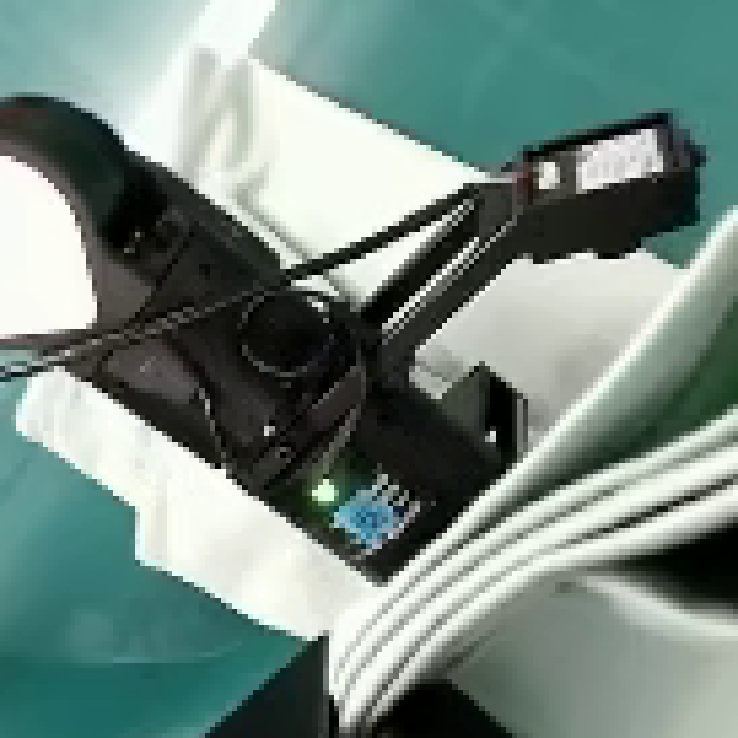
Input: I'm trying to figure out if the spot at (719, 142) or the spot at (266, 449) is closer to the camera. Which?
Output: The spot at (266, 449).
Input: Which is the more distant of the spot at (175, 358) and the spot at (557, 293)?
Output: The spot at (557, 293).
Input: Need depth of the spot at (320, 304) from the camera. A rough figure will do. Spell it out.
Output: Thirty-six centimetres.
